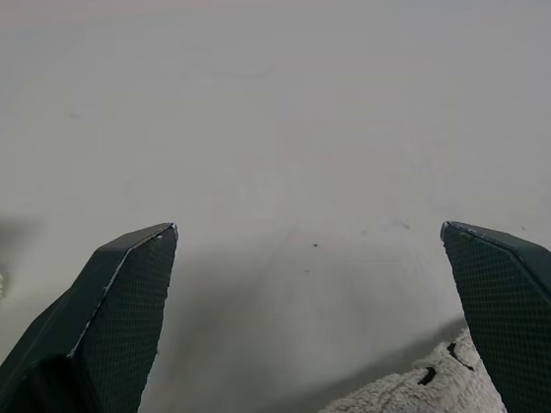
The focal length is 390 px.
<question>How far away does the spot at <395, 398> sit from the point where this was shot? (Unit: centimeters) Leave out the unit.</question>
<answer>11.2</answer>
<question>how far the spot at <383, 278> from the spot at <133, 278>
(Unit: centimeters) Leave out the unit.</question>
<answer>10.2</answer>
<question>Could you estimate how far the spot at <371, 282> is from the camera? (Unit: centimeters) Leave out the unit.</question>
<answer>14.8</answer>
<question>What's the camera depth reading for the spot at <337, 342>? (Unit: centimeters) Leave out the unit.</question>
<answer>13.2</answer>
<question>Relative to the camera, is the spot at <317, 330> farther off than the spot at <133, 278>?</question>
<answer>yes</answer>
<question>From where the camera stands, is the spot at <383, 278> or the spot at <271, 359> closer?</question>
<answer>spot at <271, 359></answer>
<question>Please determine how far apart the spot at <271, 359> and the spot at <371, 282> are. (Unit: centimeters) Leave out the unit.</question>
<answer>4.8</answer>
